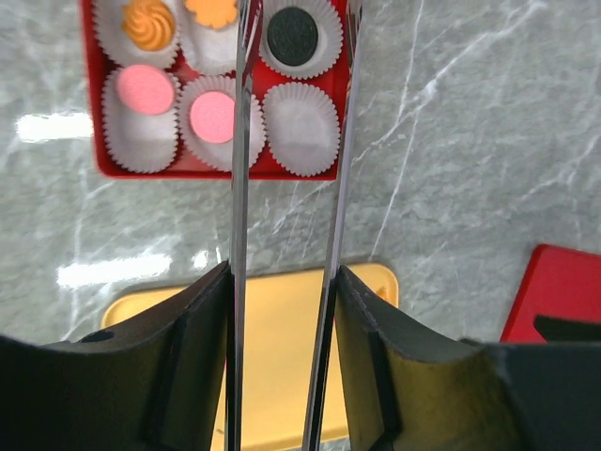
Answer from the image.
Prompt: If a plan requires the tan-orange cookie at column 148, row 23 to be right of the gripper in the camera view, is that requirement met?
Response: no

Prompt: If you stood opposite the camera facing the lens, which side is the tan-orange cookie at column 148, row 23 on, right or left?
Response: right

